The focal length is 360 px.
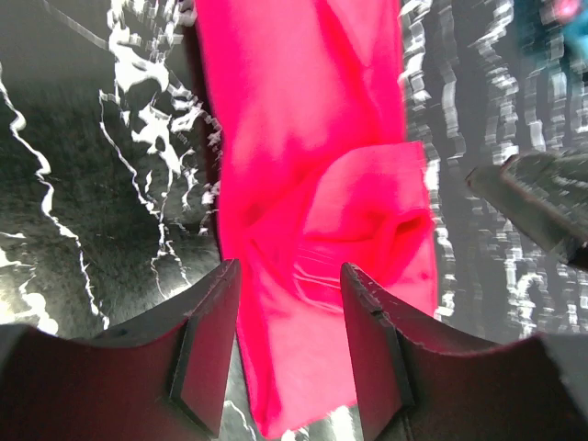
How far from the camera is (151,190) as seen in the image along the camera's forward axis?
0.20 metres

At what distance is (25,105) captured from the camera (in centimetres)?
17.4

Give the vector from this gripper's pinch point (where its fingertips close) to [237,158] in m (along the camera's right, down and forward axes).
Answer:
(-0.032, -0.057, 0.058)

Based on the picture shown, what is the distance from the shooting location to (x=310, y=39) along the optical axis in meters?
0.22

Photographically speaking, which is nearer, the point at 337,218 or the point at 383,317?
the point at 383,317

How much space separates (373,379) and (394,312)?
18 mm

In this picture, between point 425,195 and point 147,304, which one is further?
point 425,195

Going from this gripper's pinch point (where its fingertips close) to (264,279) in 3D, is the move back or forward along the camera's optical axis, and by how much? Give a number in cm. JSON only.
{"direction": "forward", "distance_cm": 5.3}

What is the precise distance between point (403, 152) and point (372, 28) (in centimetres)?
8.9

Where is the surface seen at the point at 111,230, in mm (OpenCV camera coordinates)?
(-101, 3, 196)

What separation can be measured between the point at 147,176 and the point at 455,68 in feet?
0.92

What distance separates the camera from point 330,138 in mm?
238

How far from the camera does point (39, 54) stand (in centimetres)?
17.5

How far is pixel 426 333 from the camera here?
7.5 cm

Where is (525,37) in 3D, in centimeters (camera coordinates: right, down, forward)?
(24.1, -19.6, 37.1)

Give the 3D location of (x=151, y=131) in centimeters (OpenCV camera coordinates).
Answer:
(-8.2, -5.2, 20.2)

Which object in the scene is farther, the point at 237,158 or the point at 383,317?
the point at 237,158

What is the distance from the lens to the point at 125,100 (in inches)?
7.68

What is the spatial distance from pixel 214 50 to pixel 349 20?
3.63 inches

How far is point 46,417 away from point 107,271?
0.580 feet

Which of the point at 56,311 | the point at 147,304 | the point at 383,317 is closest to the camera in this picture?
the point at 383,317

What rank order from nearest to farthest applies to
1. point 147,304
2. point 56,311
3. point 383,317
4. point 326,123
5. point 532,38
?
point 383,317 < point 56,311 < point 147,304 < point 326,123 < point 532,38

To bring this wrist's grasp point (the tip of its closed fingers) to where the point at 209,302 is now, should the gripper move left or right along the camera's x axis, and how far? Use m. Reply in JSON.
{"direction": "left", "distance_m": 0.021}

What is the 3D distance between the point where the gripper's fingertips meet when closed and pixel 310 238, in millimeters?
88

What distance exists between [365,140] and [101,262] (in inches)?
7.36

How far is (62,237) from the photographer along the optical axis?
18.5cm

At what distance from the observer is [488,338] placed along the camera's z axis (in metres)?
0.37
